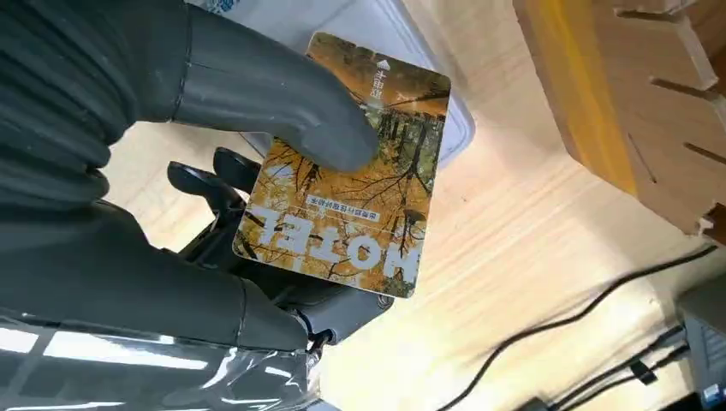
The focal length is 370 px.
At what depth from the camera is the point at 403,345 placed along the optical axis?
300 mm

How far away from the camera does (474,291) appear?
283 mm

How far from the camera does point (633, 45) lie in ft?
0.402

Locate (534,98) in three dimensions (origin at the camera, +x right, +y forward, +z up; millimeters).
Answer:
(98, 211, 62)

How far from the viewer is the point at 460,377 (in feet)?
1.111

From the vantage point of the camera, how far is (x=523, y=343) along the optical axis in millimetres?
332

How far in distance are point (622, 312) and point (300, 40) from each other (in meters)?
0.369

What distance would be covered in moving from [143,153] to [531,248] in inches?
10.01

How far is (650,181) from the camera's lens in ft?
0.535

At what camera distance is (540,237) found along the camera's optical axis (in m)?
0.267

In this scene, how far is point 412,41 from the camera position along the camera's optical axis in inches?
5.91

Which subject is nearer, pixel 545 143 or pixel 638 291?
pixel 545 143

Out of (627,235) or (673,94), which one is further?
(627,235)

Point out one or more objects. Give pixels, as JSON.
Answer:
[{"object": "orange hotel card", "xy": [342, 197]}]

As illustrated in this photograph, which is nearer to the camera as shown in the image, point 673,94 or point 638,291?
point 673,94

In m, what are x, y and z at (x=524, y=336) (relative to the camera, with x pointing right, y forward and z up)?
(0.141, 0.323, -0.113)

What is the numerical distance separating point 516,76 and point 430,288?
153mm

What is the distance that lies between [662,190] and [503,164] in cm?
8.5
